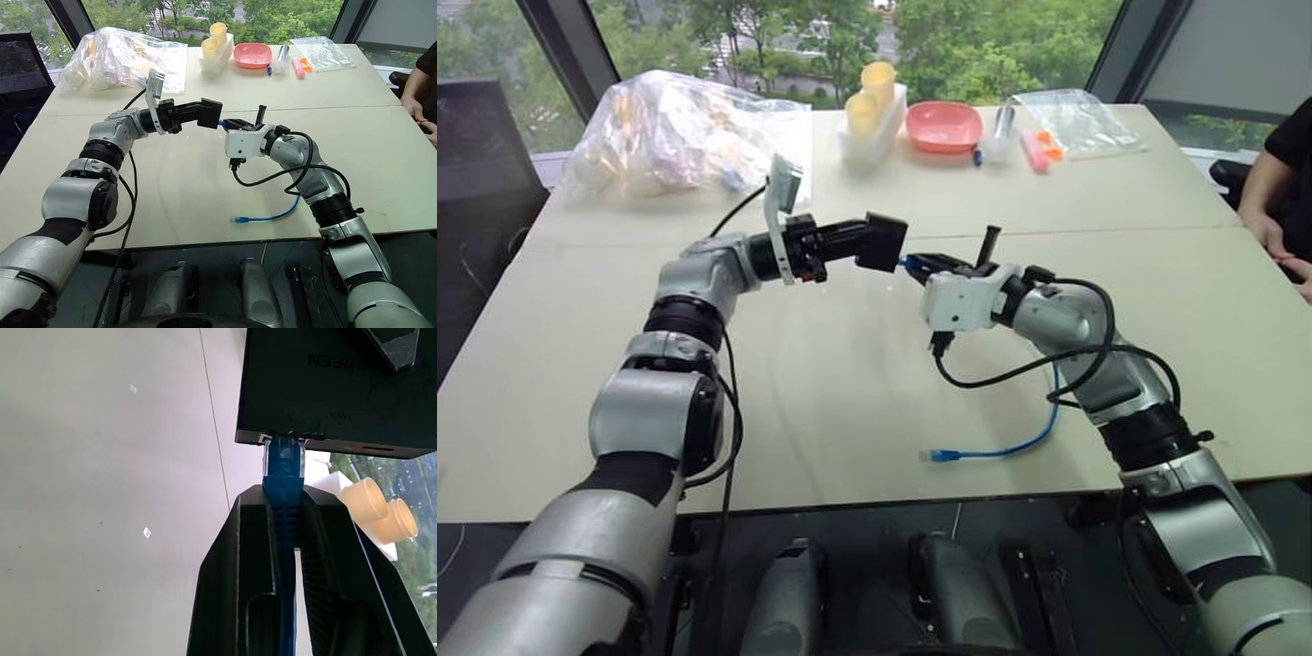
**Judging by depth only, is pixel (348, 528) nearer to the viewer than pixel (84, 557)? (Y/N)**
Y

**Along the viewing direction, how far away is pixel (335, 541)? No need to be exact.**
about 0.07 m

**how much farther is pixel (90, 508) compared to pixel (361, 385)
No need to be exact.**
about 0.09 m

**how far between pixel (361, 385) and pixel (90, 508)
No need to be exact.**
about 0.15 m

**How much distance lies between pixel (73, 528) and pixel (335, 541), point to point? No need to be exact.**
about 0.14 m

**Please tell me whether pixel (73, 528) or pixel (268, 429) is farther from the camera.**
pixel (73, 528)

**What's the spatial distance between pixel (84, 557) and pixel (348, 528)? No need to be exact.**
about 0.14 m

